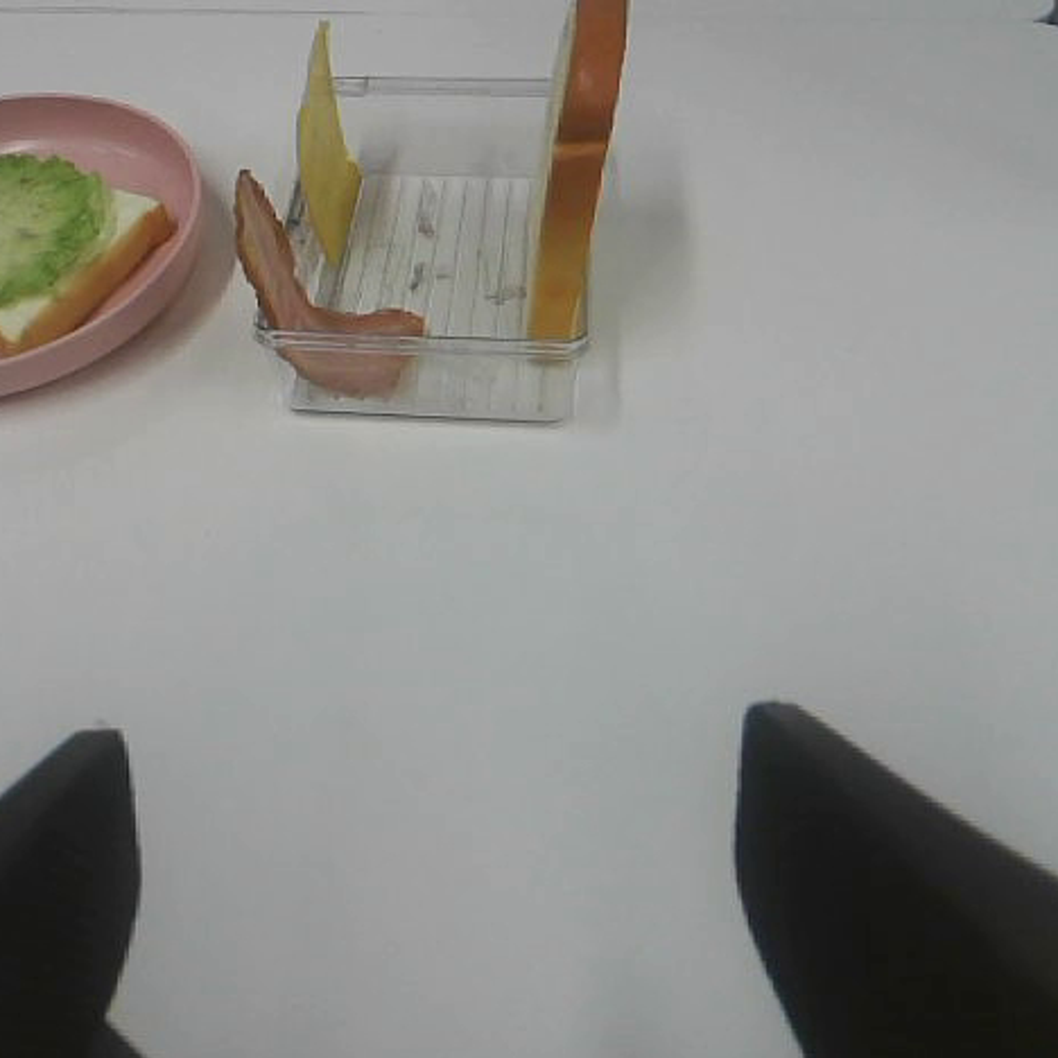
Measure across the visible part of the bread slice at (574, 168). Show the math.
Real span ≈ 2.2 cm
Opposite edges: (541, 163), (602, 173)
Span in the image = √((602 − 541)² + (173 − 163)²) = 62 px
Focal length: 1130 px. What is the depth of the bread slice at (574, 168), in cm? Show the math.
Distance = focal length × real span / span in the image = 1130 × 2.2 / 62 = 40.1 cm
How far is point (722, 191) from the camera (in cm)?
56.5
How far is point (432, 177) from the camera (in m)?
0.583
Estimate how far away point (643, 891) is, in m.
0.346
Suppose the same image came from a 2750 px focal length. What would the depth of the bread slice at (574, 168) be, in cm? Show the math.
Distance = focal length × real span / span in the image = 2750 × 2.2 / 62 = 97.6 cm
